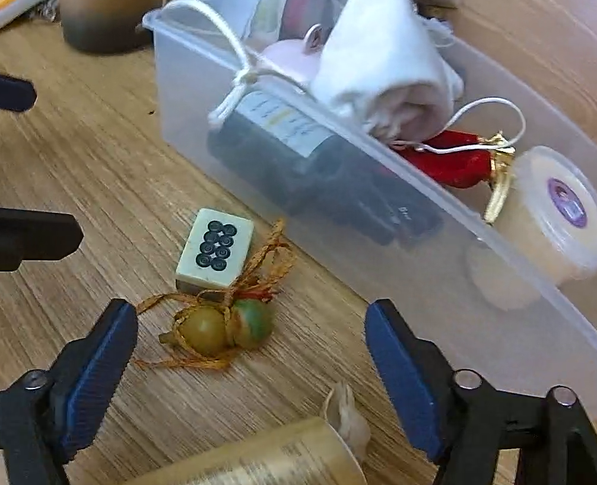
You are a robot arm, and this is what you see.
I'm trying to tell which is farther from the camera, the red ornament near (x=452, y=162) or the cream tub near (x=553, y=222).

It's the red ornament.

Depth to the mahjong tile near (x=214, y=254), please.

It's 14.0 centimeters away.

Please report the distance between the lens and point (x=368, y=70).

About 14.4 centimeters from the camera.

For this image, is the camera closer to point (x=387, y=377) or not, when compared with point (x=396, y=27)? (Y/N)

Y.

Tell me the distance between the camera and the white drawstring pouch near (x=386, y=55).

The camera is 14.3 centimeters from the white drawstring pouch near (x=386, y=55).

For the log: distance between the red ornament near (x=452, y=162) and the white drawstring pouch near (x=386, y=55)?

I'd say 7.3 centimeters.

